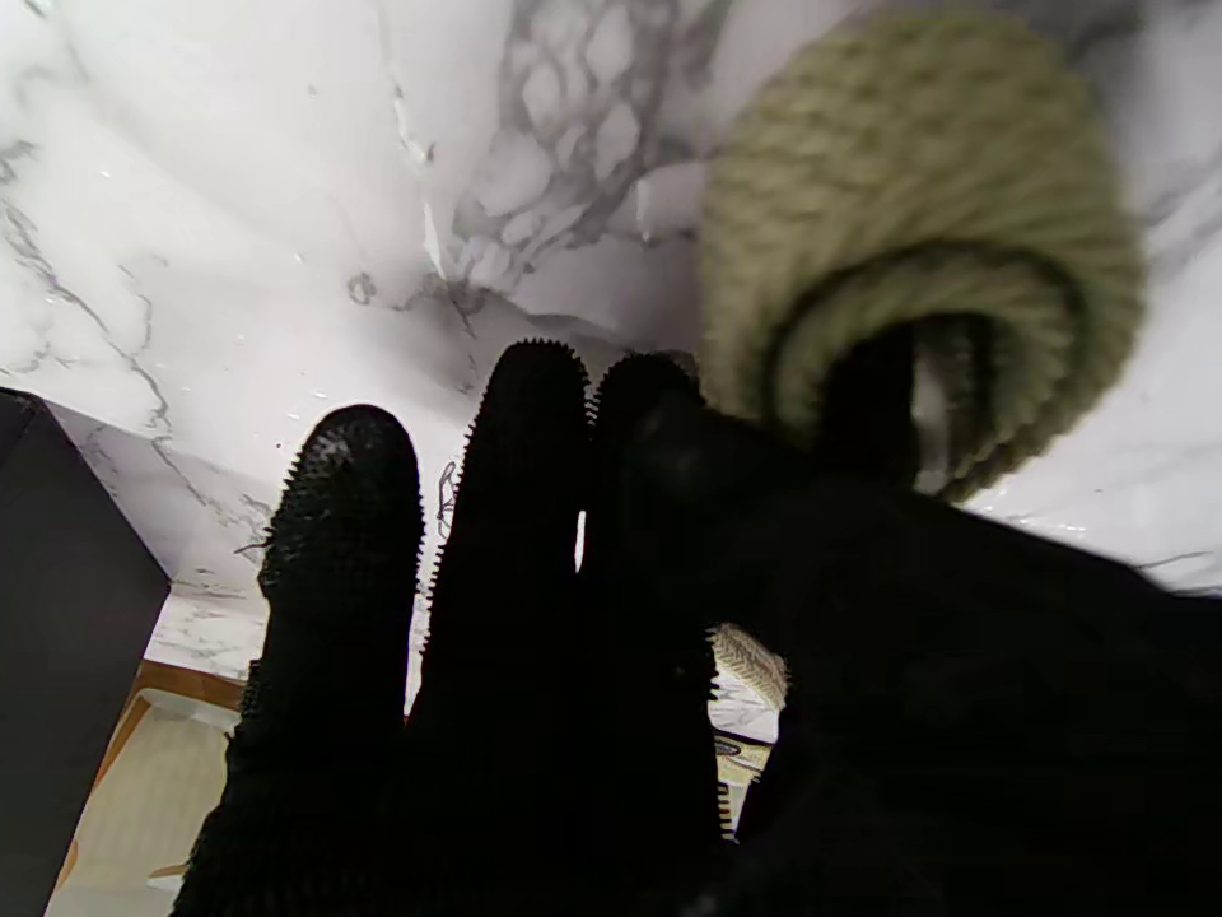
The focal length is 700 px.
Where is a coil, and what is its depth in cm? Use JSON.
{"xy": [923, 243], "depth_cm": 8.1}
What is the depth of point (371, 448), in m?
0.097
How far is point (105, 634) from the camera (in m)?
0.224
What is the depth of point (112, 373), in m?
0.146
